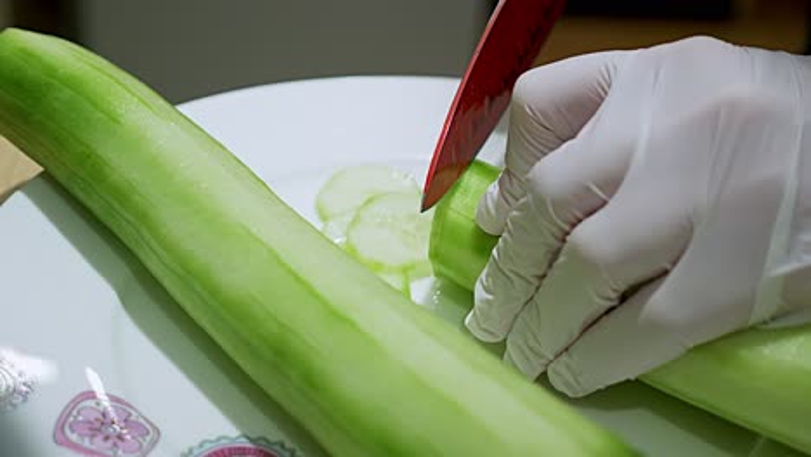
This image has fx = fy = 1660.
1. Give me the range from the camera to the stack of cucumber slices. Answer in millimeters. No need to be exact. Number only.
632
2. Find the true width of the stack of cucumber slices. Answer in millimeters. No need to be exact. Number only.
37
3. Checking: how far is the cucumber slice at x=359, y=189 from my camera right now in millimeters? No need to be exact. Number only.
656
4. Compute the real length of the cucumber slice at x=359, y=189. Answer in millimeters. No need to be exact. Number only.
39
